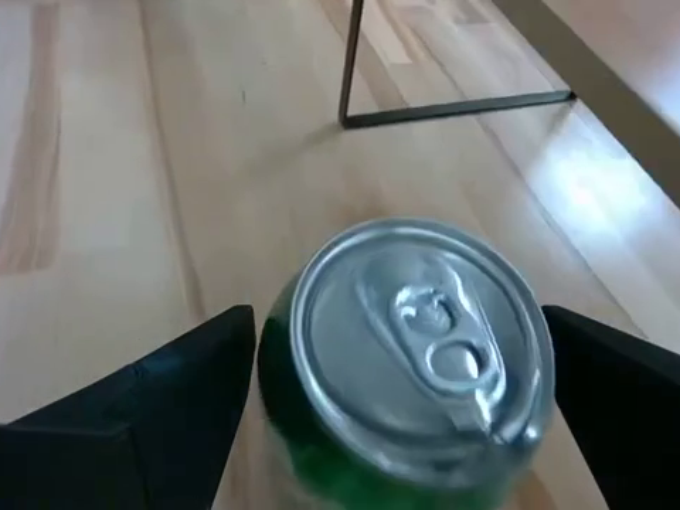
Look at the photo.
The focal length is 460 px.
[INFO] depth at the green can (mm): 84
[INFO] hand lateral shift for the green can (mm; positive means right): -4
